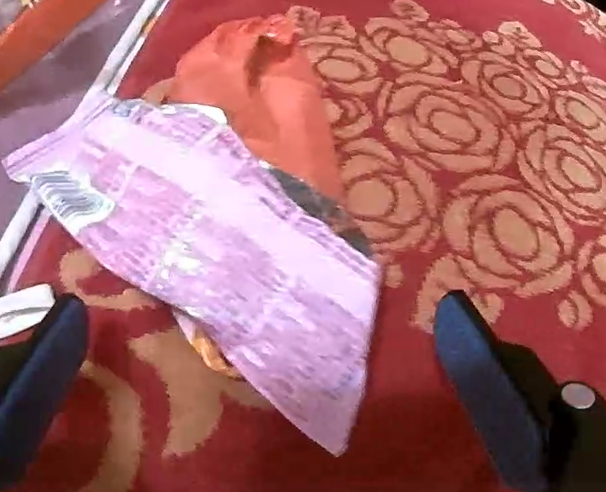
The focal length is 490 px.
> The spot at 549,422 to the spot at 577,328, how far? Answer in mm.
99 millimetres
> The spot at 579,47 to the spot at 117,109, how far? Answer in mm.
286 millimetres
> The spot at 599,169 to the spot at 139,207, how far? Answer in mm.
205 millimetres
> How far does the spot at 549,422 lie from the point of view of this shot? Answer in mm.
74 millimetres
